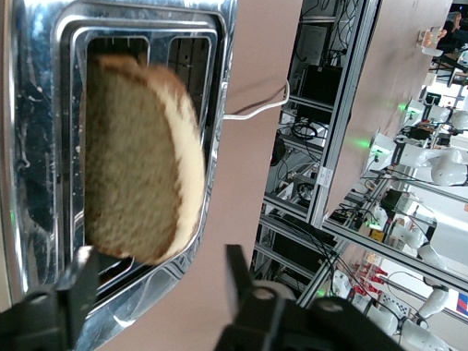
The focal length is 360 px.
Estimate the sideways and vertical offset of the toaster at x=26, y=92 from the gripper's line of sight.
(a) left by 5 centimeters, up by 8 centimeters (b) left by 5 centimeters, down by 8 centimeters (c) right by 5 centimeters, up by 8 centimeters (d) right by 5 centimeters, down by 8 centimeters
a
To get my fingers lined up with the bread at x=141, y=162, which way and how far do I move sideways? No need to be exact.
Left by 1 centimeter
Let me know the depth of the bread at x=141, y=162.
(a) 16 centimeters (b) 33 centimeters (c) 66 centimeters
a
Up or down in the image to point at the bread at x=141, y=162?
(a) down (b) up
b
